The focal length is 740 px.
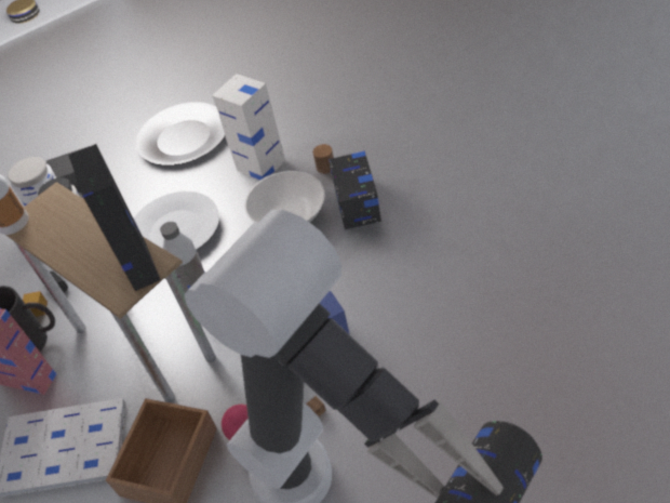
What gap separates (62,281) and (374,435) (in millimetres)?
837

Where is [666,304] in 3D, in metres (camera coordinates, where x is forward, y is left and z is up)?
(1.151, -0.504, -0.081)

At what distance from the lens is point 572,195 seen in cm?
132.7

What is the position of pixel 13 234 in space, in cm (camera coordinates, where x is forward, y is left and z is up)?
(109.3, 47.8, 2.6)

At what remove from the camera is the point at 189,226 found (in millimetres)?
1411

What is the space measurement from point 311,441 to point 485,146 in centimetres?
73.6

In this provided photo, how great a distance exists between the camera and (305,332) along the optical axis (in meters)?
0.664

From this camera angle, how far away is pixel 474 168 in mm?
1408

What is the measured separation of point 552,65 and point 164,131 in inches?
32.95

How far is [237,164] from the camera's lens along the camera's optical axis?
1485 mm

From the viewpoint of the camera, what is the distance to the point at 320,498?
39.74 inches

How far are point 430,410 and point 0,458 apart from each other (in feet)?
2.577

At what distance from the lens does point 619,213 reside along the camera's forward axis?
1284 millimetres

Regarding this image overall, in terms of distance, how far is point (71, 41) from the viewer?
1.945 m

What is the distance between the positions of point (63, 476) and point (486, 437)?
26.79 inches

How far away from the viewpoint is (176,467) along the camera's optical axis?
108.1 centimetres

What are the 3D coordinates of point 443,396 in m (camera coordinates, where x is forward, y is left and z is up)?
(1.100, -0.160, -0.213)
